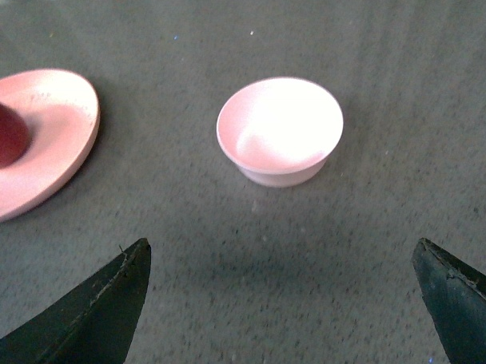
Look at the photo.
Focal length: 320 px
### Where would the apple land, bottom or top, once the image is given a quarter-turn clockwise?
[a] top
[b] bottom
[a] top

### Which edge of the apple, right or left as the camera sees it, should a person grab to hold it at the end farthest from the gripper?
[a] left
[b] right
[a] left

